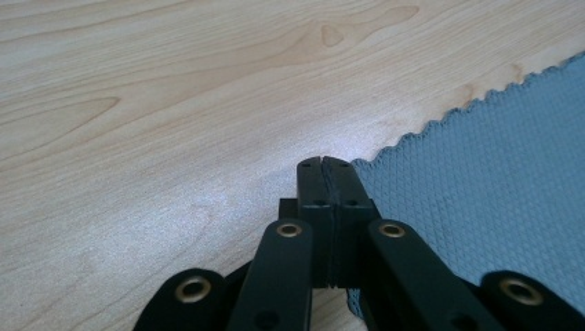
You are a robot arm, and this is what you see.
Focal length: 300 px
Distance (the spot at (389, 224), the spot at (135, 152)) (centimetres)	9.8
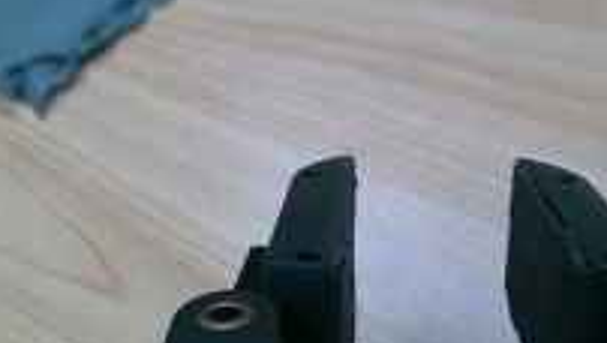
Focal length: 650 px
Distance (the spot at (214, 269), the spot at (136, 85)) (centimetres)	6.6
